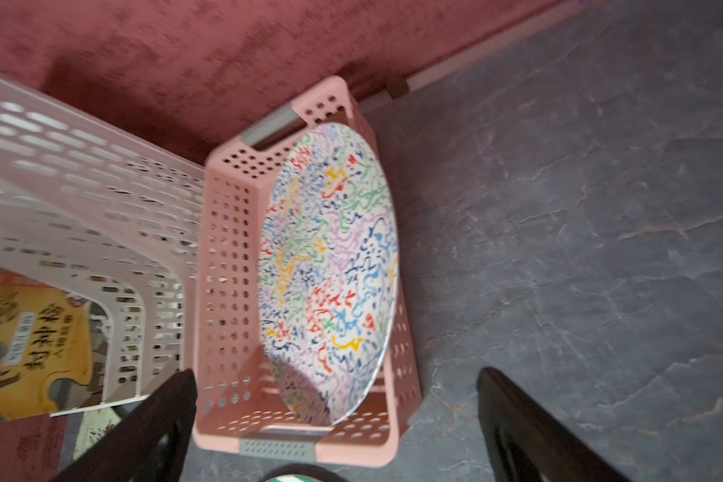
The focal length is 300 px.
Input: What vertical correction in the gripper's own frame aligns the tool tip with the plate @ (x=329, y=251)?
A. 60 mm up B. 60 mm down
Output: B
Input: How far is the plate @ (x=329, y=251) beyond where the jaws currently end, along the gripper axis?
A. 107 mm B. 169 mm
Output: B
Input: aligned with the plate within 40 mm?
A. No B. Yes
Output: A
